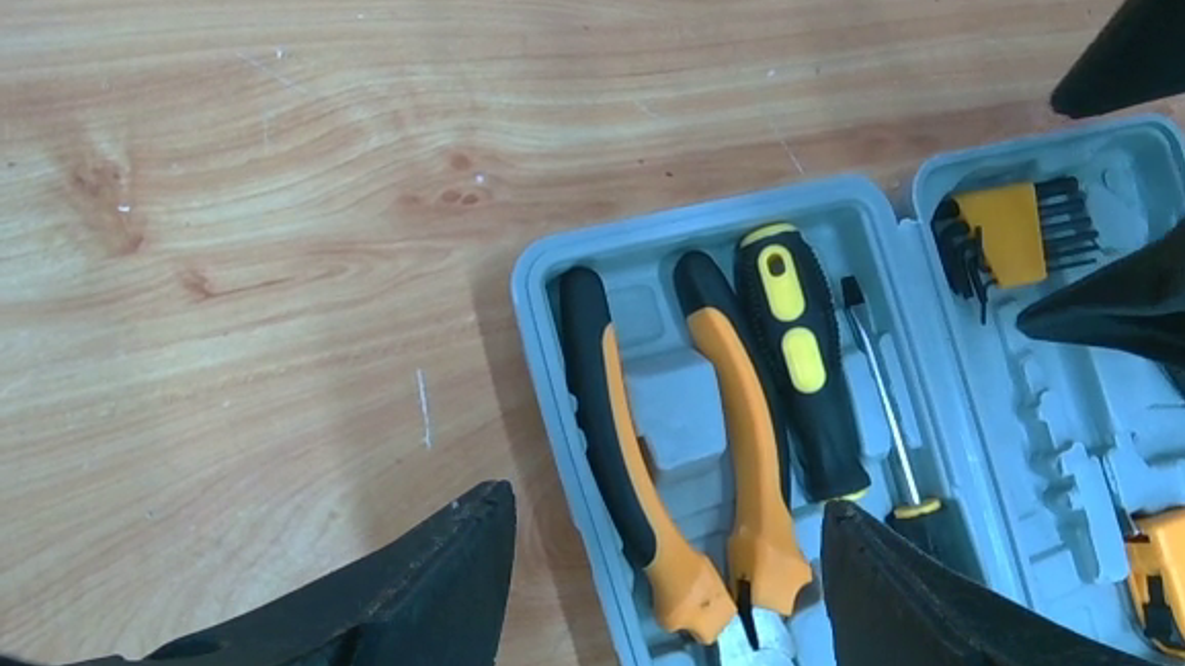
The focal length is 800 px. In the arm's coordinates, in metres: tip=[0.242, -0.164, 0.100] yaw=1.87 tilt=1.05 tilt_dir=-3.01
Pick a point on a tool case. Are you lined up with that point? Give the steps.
Tool case: pixel (1017, 425)
Going straight down, the gripper lands at: (596, 516)
Error right in the image ~ 0.147 m
Error up in the image ~ 0.035 m
Image right, in the arm's axes = (cos(yaw), sin(yaw)) = (cos(1.87), sin(1.87)) = (-0.295, 0.956)
Image up, in the arm's axes = (-sin(yaw), cos(yaw)) = (-0.956, -0.295)
Move = error right * image right + error up * image up = 0.147 * (-0.295, 0.956) + 0.035 * (-0.956, -0.295) = (-0.077, 0.130) m
Goal = tip + move = (0.242, -0.164) + (-0.077, 0.130) = (0.165, -0.034) m
Length of the move = sqrt((-0.077)**2 + 0.130**2) = 0.151 m
Lined up (within 0.02 m)? 0.151 >= 0.02, so no
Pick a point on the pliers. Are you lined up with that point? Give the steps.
Pliers: pixel (734, 617)
Going straight down, the gripper lands at: (596, 516)
Error right in the image ~ 0.040 m
Error up in the image ~ -0.026 m
Image right, in the arm's axes = (cos(yaw), sin(yaw)) = (cos(1.87), sin(1.87)) = (-0.295, 0.956)
Image up, in the arm's axes = (-sin(yaw), cos(yaw)) = (-0.956, -0.295)
Move = error right * image right + error up * image up = 0.040 * (-0.295, 0.956) + (-0.026) * (-0.956, -0.295) = (0.013, 0.046) m
Goal = tip + move = (0.242, -0.164) + (0.013, 0.046) = (0.255, -0.118) m
Length of the move = sqrt(0.013**2 + 0.046**2) = 0.048 m
Lined up (within 0.02 m)? 0.048 >= 0.02, so no
